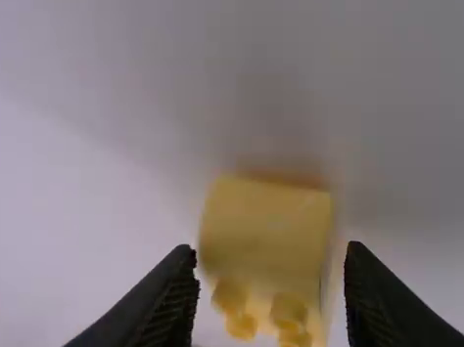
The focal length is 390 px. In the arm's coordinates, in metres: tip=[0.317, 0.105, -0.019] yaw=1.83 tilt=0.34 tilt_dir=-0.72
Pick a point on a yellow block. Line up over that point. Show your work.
Yellow block: pixel (265, 232)
Where the gripper would land: (271, 265)
Error right in the image ≈ -0.002 m
Error up in the image ≈ 0.007 m
Image right, in the arm's axes = (cos(yaw), sin(yaw)) = (cos(1.83), sin(1.83)) = (-0.256, 0.967)
Image up, in the arm's axes = (-sin(yaw), cos(yaw)) = (-0.967, -0.256)
Move = error right * image right + error up * image up = -0.002 * (-0.256, 0.967) + 0.007 * (-0.967, -0.256) = (-0.006, -0.004) m
Target = tip + move = (0.317, 0.105) + (-0.006, -0.004) = (0.311, 0.101) m
Length of the move = sqrt((-0.006)^2 + (-0.004)^2) = 0.007 m
Lined up already (within 0.02 m)? 0.007 < 0.02, so yes
